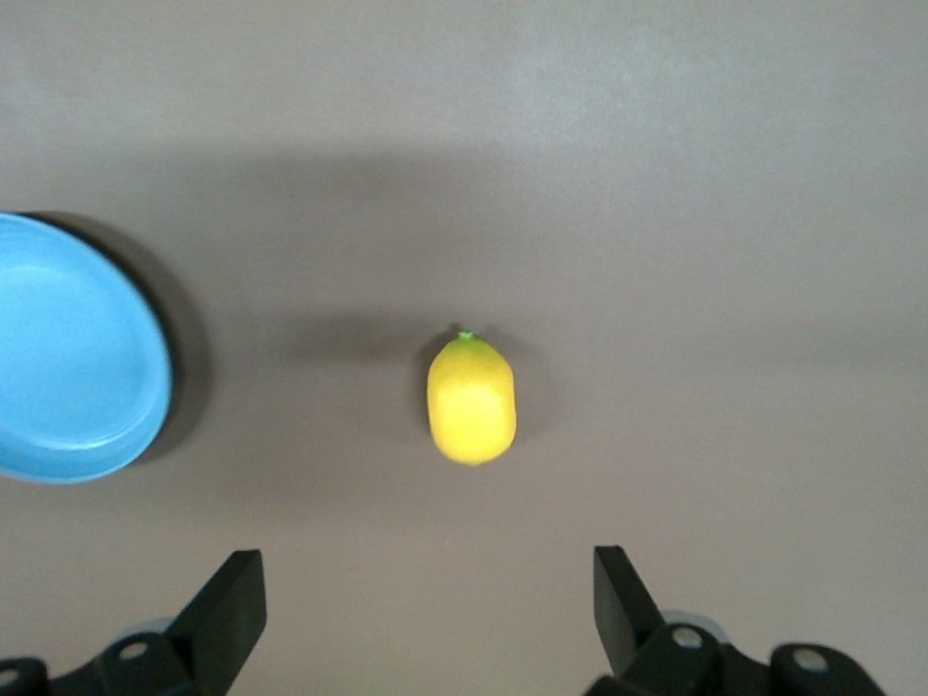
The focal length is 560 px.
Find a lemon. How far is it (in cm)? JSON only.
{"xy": [471, 400], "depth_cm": 34.9}
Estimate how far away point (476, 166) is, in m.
0.358
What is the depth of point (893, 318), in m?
0.387
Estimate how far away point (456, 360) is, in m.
0.360
